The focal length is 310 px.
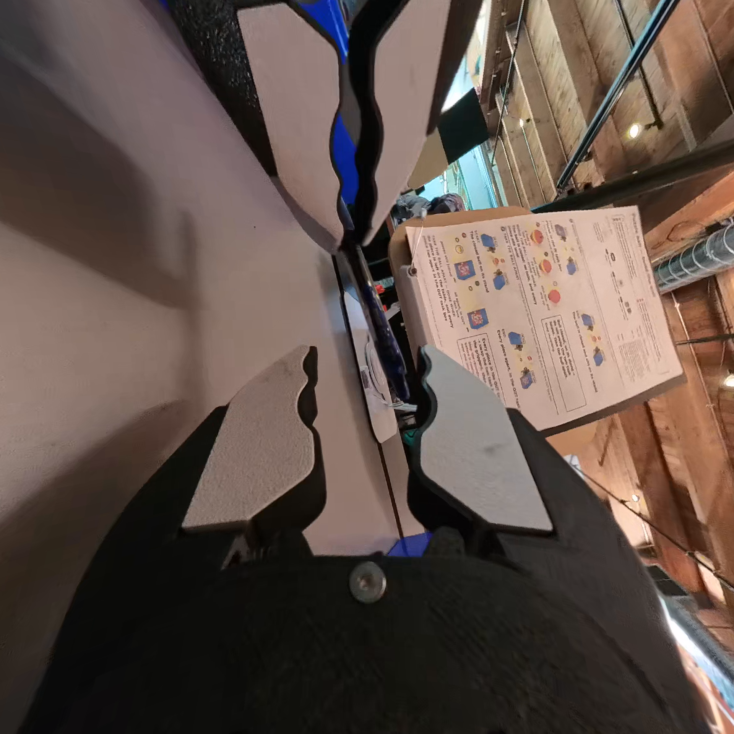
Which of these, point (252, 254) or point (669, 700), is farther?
point (252, 254)

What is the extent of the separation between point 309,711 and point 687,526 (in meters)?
6.615

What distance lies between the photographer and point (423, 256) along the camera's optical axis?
36.9 centimetres

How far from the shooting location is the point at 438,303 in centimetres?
36.9

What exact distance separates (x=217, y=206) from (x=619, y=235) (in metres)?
0.579

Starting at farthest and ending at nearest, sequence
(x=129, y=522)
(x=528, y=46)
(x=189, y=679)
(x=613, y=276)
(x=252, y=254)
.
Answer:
(x=528, y=46) → (x=613, y=276) → (x=252, y=254) → (x=129, y=522) → (x=189, y=679)

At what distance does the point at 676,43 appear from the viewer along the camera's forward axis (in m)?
2.554

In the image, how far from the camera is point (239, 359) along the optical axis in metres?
0.186

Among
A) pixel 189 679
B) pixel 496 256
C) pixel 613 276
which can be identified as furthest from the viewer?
pixel 613 276

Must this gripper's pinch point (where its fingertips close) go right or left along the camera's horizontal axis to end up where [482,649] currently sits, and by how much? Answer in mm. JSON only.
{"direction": "right", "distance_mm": 16}

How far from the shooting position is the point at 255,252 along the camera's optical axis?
23.7cm

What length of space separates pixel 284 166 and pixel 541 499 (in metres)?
0.128

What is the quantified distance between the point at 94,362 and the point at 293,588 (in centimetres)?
10.9

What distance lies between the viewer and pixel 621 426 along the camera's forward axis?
473.9 centimetres

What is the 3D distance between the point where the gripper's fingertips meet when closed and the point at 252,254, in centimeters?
14.5

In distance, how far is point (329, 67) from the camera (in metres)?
0.093

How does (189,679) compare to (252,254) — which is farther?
(252,254)

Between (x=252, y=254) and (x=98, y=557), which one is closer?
(x=98, y=557)

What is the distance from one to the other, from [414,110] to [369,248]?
6.002 feet

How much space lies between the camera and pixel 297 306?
0.284 m

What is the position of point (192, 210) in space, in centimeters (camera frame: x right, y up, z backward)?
(-10.1, 9.1, -17.9)

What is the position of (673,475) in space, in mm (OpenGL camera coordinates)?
(4376, -1555, -4403)

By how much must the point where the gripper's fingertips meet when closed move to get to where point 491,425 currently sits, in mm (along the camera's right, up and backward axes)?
(34, -24, 59)

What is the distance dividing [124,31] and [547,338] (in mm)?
465

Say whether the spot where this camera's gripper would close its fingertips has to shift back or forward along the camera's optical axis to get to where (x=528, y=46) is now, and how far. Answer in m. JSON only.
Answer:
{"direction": "forward", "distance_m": 4.855}

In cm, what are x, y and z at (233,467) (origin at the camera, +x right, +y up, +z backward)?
(-3.2, -2.4, -7.3)

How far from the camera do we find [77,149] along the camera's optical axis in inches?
4.81
